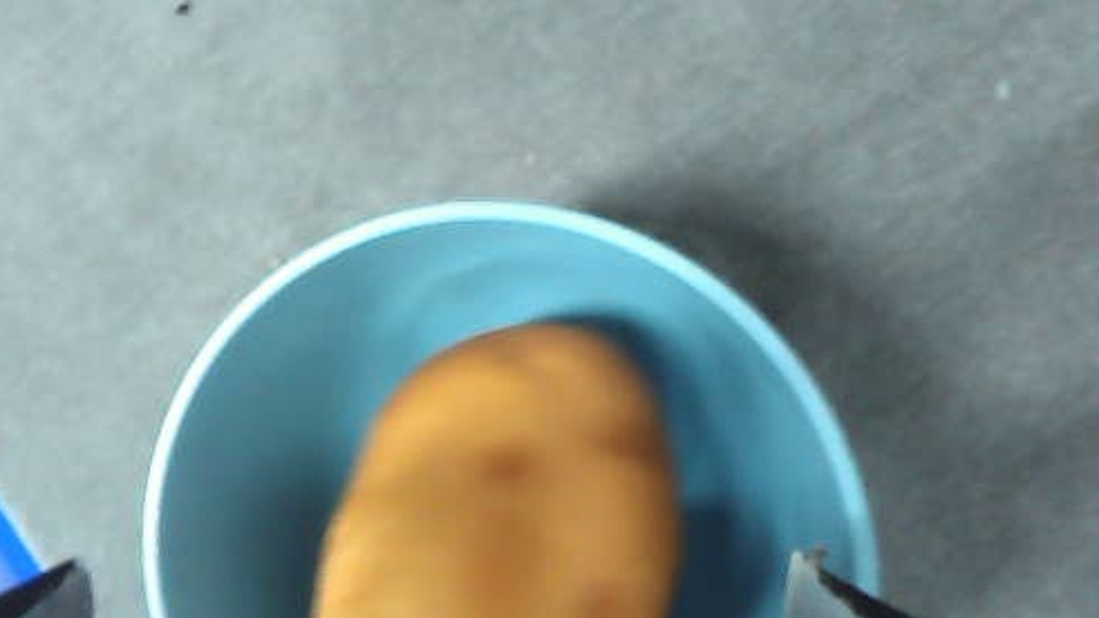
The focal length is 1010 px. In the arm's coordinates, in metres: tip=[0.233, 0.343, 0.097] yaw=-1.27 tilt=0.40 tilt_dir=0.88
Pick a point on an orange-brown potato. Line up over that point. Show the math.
Orange-brown potato: pixel (498, 578)
Where the gripper would land: (482, 557)
Error right in the image ≈ 0.002 m
Error up in the image ≈ -0.004 m
Image right, in the arm's axes = (cos(yaw), sin(yaw)) = (cos(-1.27), sin(-1.27)) = (0.296, -0.955)
Image up, in the arm's axes = (-sin(yaw), cos(yaw)) = (0.955, 0.296)
Move = error right × image right + error up × image up = 0.002 × (0.296, -0.955) + (-0.004) × (0.955, 0.296) = (-0.003, -0.003) m
New position = tip + move = (0.233, 0.343) + (-0.003, -0.003) = (0.230, 0.340) m
Length of the move = √((-0.003)² + (-0.003)²) = 0.004 m
Lined up to begin with (within 0.02 m)? 0.004 < 0.02, so yes
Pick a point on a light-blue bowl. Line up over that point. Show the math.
Light-blue bowl: pixel (249, 527)
Where the gripper would land: (482, 557)
Error right in the image ≈ -0.051 m
Error up in the image ≈ -0.004 m
Image right, in the arm's axes = (cos(yaw), sin(yaw)) = (cos(-1.27), sin(-1.27)) = (0.296, -0.955)
Image up, in the arm's axes = (-sin(yaw), cos(yaw)) = (0.955, 0.296)
Move = error right × image right + error up × image up = -0.051 × (0.296, -0.955) + (-0.004) × (0.955, 0.296) = (-0.019, 0.048) m
New position = tip + move = (0.233, 0.343) + (-0.019, 0.048) = (0.214, 0.391) m
Length of the move = √((-0.019)² + 0.048²) = 0.052 m
Lined up to begin with (within 0.02 m)? 0.052 ≥ 0.02, so no
